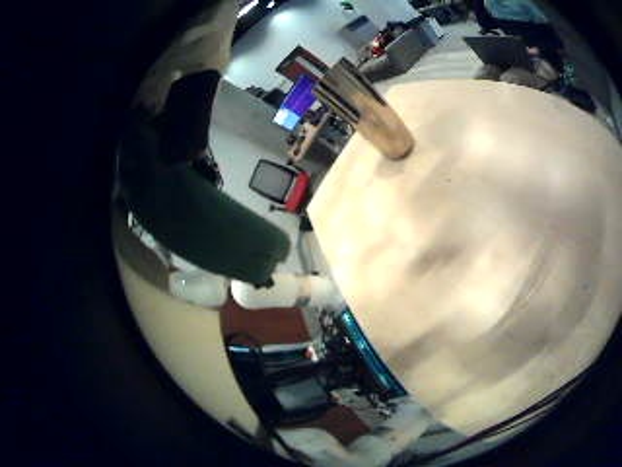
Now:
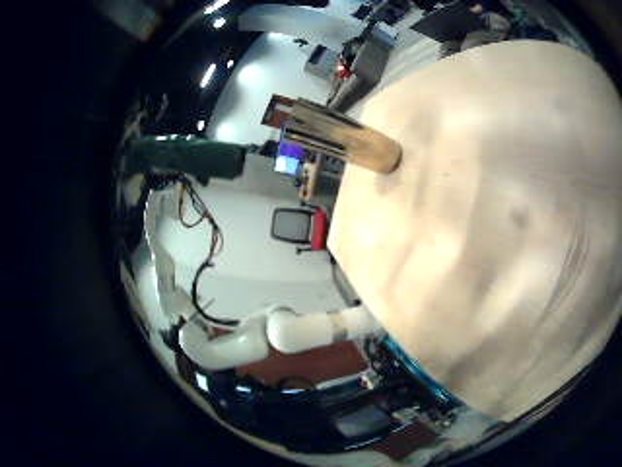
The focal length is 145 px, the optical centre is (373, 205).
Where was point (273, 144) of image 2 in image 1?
[279, 94]
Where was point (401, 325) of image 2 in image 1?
[364, 304]
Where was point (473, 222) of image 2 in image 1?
[458, 229]
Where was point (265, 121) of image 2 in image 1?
[280, 69]
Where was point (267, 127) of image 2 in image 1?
[279, 75]
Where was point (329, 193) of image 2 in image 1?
[316, 160]
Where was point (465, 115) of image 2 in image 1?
[483, 137]
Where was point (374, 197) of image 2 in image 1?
[372, 177]
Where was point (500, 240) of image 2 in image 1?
[477, 251]
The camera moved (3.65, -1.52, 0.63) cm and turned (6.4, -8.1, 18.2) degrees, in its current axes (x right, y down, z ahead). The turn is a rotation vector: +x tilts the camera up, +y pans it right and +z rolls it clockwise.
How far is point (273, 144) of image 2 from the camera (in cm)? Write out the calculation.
In image 1: (279, 94)
Lens distortion: too large to triangulate
Depth: about 271.4 cm
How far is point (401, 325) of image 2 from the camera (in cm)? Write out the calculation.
In image 1: (364, 304)
Lens distortion: too large to triangulate
Depth: about 27.2 cm
